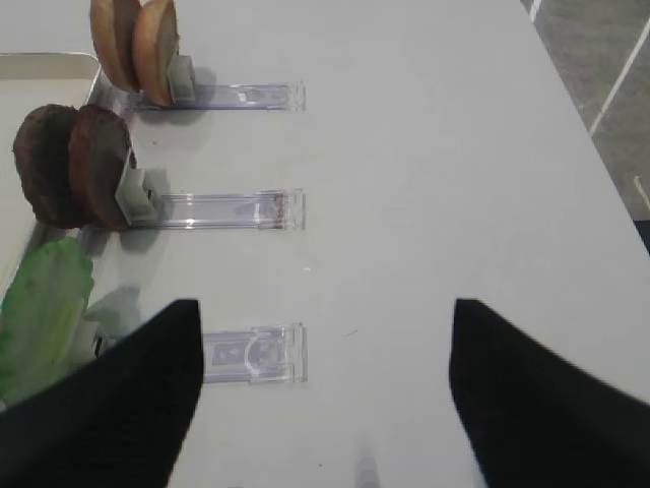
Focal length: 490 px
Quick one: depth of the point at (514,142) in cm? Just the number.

47

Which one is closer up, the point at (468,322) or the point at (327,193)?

point at (468,322)

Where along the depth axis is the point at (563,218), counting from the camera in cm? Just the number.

41

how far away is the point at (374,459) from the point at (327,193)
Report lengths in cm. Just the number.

21

